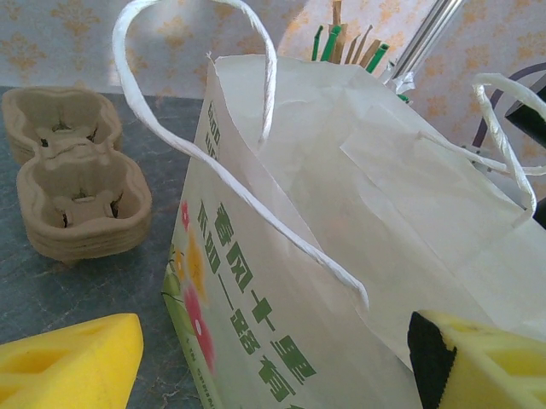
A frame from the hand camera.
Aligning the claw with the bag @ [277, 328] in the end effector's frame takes 2 mm right and 36 mm down.
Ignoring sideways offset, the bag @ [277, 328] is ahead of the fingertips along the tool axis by 35 mm.
